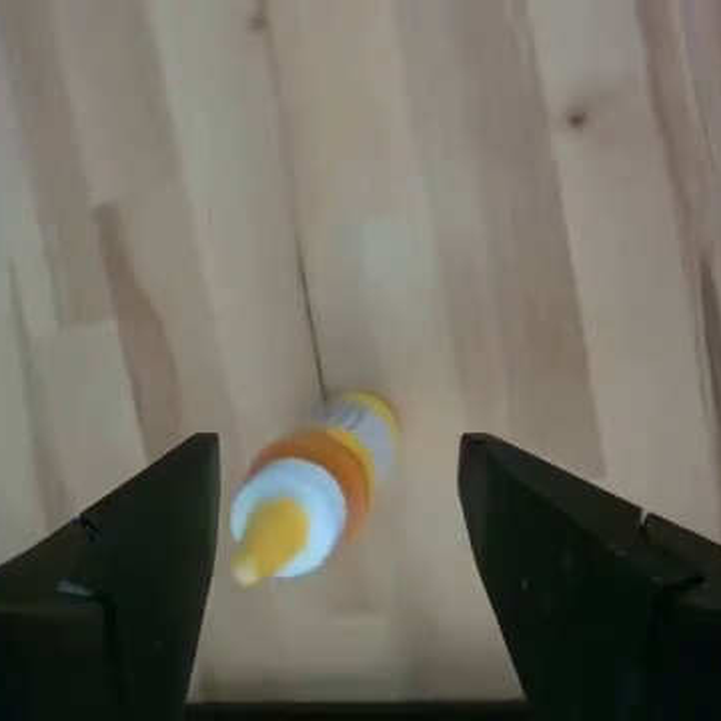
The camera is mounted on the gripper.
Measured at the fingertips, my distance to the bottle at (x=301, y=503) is 5.3 cm.
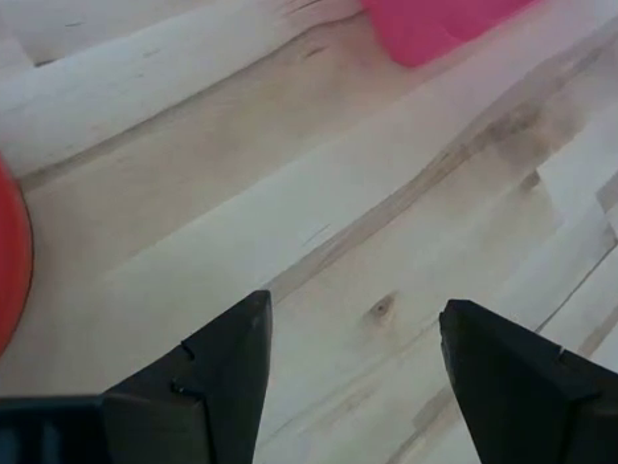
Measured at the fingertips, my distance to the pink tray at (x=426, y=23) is 17.4 cm.
